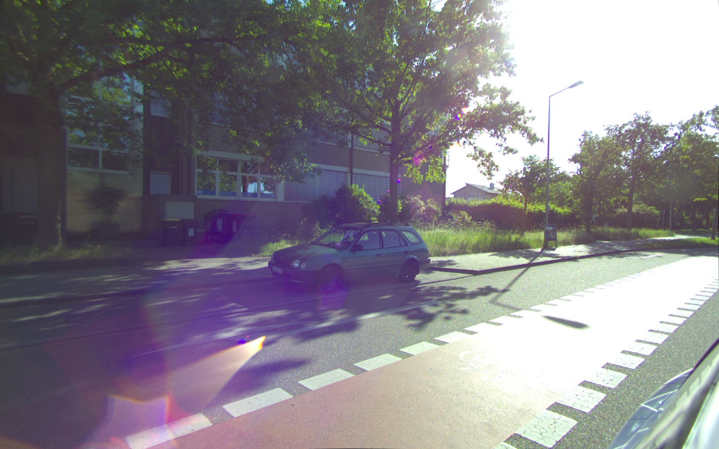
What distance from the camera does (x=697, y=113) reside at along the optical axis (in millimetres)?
30938

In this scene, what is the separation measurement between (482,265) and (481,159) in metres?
8.68

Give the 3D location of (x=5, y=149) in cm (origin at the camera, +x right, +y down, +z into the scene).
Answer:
(-1382, -270, 1471)

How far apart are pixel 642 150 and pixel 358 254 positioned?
41788 millimetres

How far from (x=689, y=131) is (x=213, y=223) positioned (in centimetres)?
3819

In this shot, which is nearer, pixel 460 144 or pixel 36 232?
pixel 36 232

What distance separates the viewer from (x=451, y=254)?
574 inches

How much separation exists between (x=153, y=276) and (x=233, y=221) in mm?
7769

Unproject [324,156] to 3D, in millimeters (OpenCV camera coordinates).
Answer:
(-1916, -3912, 23922)

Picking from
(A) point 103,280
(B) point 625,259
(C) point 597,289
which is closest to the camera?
(A) point 103,280

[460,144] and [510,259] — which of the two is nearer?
[510,259]

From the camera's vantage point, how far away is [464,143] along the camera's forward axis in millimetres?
18477

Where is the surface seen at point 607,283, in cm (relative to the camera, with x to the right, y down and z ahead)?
(624, 150, 917)

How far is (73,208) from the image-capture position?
51.0 ft

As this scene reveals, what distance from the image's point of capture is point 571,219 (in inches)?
1403

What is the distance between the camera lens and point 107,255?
9.49 meters

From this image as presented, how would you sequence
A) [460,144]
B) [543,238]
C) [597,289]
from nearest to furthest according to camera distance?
[597,289], [460,144], [543,238]

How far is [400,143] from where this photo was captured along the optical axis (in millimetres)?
15655

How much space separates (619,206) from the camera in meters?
66.1

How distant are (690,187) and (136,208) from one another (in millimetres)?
39350

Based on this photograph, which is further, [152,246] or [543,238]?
[543,238]

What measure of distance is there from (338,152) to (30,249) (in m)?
17.9

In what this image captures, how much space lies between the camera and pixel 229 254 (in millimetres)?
12198
